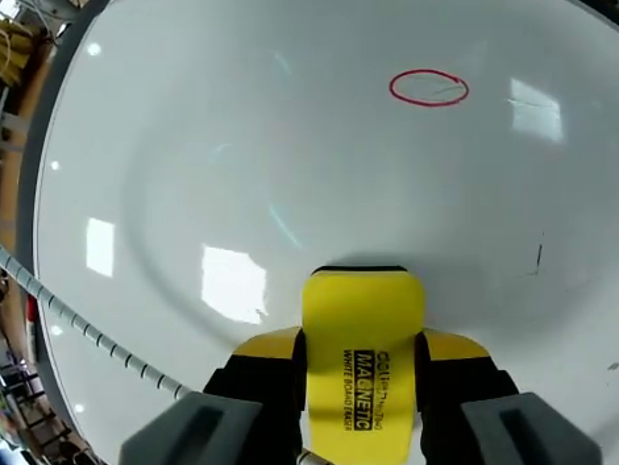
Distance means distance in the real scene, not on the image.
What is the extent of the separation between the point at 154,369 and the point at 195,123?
16.6 centimetres

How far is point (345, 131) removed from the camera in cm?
13.2

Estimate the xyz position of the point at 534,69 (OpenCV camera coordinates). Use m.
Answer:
(0.137, -0.103, 0.108)

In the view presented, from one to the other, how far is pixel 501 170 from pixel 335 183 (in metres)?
0.088

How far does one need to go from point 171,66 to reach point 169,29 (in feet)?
0.153

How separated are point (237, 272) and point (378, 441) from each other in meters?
0.107

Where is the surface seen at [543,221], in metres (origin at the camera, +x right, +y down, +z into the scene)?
(0.126, -0.003, 0.112)

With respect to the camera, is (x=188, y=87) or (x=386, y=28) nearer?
(x=386, y=28)

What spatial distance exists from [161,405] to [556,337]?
0.274m

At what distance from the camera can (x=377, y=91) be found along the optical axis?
0.129 m

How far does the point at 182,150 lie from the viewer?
15.1 centimetres

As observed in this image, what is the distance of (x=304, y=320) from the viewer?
0.102m

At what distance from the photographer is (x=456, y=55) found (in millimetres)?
119

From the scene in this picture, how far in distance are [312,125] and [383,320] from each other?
0.325 feet

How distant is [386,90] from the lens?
0.128m

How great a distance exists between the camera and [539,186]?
0.112m

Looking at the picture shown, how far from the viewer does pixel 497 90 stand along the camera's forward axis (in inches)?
4.53

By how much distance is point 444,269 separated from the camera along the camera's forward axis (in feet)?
0.405

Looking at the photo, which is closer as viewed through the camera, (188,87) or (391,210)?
(391,210)

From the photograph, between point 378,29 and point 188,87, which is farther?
point 188,87

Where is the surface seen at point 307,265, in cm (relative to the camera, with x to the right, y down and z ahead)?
(-0.1, 1.6, 13.6)
